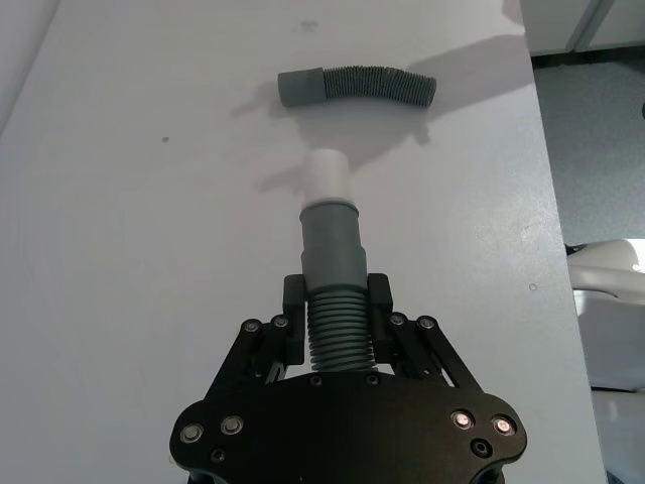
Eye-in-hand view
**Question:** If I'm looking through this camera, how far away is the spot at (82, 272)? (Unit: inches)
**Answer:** 10.3 inches.

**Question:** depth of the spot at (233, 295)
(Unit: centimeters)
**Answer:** 25.7 centimeters.

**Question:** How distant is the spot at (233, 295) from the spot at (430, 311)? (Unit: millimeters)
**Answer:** 128 millimeters.

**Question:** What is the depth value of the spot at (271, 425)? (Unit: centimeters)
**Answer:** 9.9 centimeters.

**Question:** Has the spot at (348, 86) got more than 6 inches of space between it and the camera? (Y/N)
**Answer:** Y.

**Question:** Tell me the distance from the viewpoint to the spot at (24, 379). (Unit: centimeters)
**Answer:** 23.1 centimeters.

